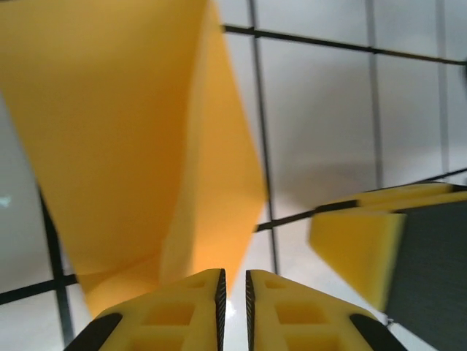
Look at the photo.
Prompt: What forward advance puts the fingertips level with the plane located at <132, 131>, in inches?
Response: 1.7 inches more.

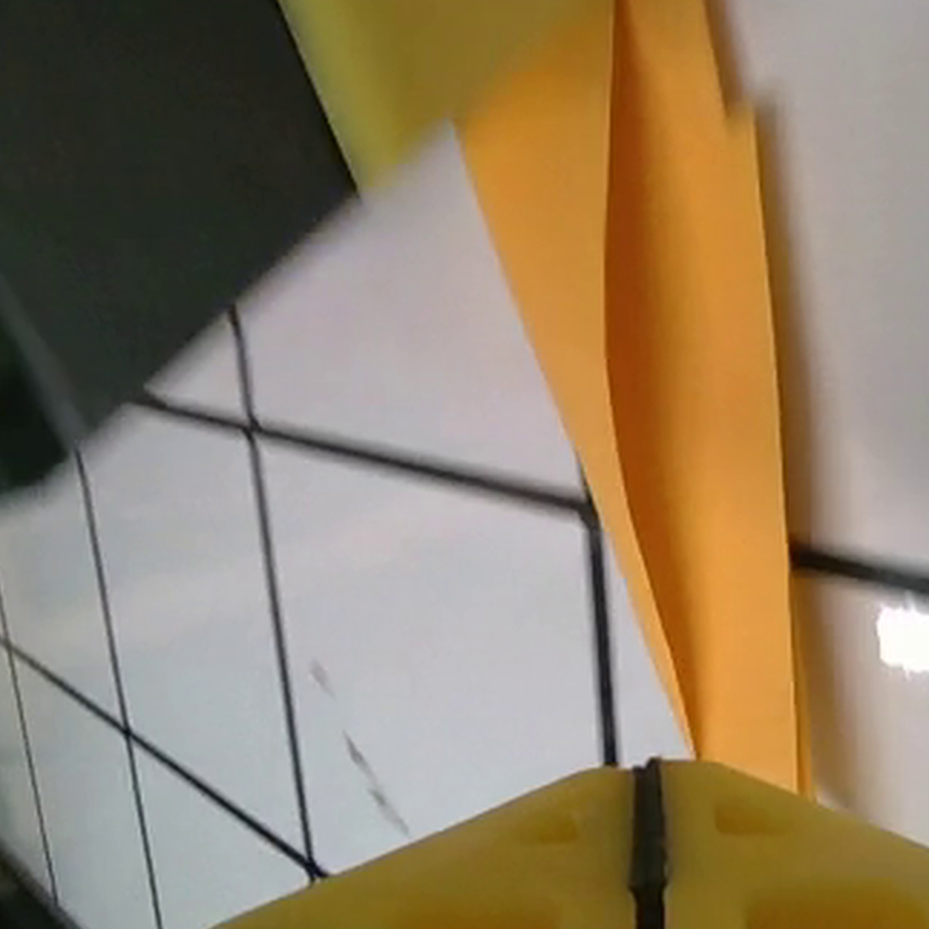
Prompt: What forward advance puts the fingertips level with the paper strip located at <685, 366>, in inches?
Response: 2.3 inches more.

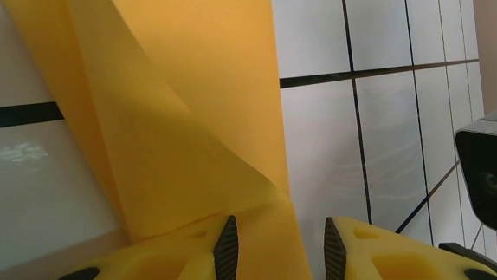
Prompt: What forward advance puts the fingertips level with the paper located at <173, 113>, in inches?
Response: 0.3 inches more.

